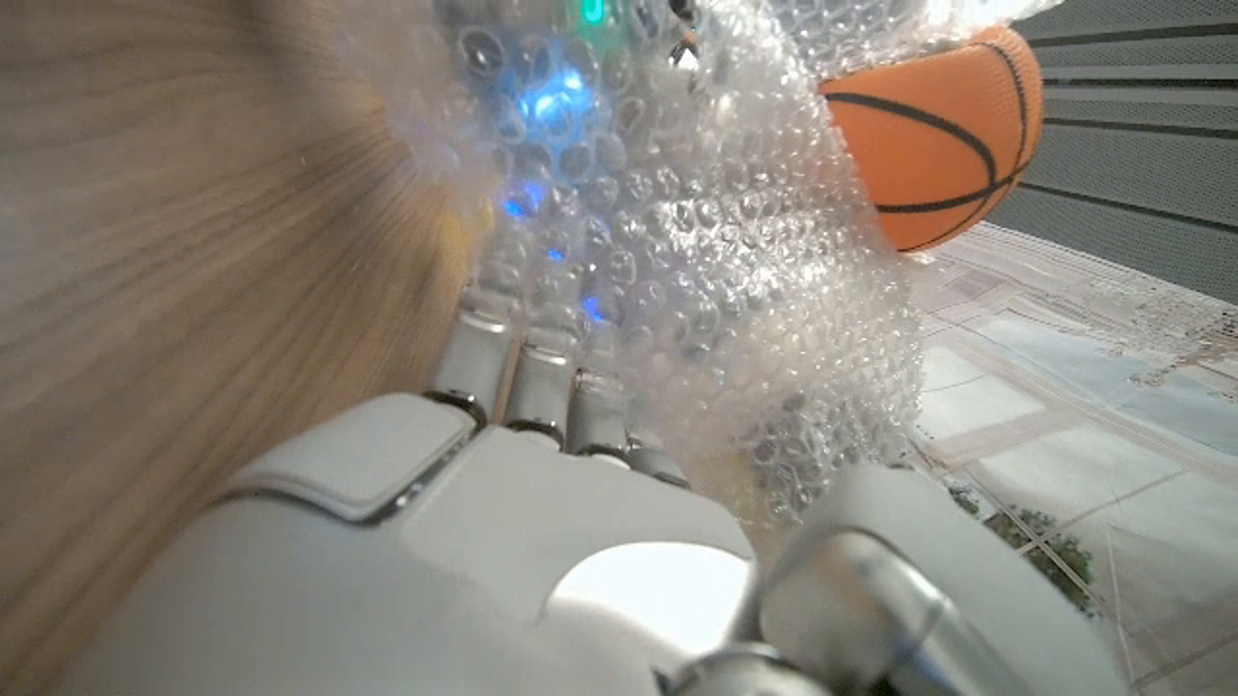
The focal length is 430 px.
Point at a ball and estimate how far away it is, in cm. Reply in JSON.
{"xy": [939, 115], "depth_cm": 21.6}
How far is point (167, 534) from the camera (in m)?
0.10
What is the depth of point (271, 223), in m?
0.18
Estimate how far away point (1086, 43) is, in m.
1.14
